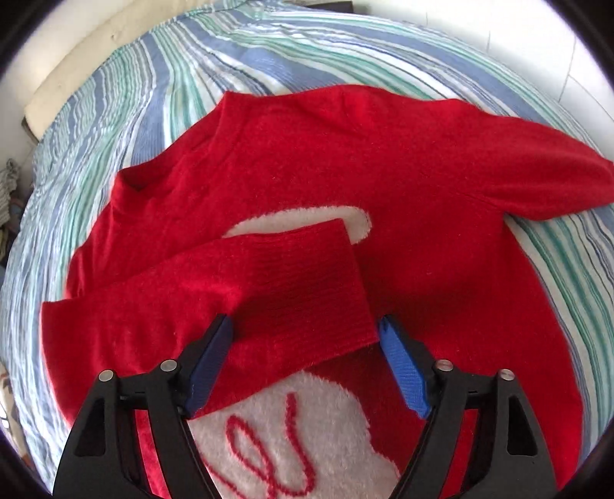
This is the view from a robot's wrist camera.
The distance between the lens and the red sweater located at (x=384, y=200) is 0.12 m.
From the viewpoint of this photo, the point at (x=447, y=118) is 0.13 m away.
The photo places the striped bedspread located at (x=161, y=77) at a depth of 0.50 m.
